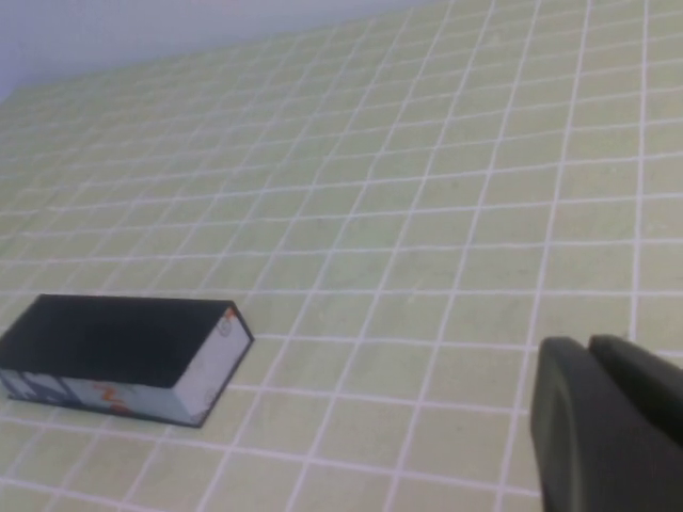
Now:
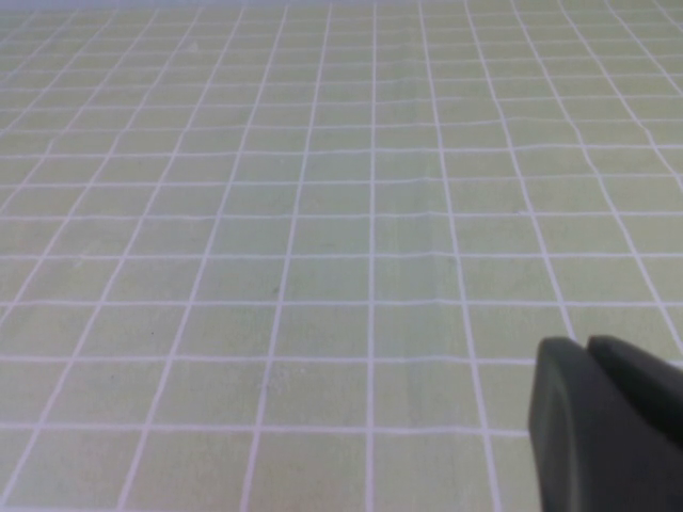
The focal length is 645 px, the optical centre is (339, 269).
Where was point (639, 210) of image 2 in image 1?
out of view
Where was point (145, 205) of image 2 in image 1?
[467, 232]
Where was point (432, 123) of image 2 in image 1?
out of view
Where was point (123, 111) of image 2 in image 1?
[432, 125]
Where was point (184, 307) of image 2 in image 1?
[521, 353]
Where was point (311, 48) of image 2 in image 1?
[629, 22]
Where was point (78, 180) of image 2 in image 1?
[399, 207]
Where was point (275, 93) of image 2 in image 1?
[593, 84]
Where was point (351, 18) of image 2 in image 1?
out of view
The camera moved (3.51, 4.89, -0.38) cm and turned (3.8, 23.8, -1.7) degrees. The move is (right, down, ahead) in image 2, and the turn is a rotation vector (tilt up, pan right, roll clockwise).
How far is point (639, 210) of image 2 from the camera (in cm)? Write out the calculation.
In image 1: out of view, so can't triangulate
Depth ≈ 41.8 cm
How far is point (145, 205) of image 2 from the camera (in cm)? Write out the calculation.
In image 1: (467, 232)
Lens distortion: small
With the camera's turn undone = (467, 232) rotated by (-3.8, -23.8, 1.7) degrees = (195, 275)
Parallax in y = 275 − 205 = 70 px
Pixels from centre = 275 − 269 = 6 px
Depth = (focal length × move down − pixels from centre × move ahead) / parallax = (645 × 4.89 − 6 × (-0.38)) / 70 = (3154.05 − (-2.28)) / 70 = 3156.33 / 70 = 45.1 cm
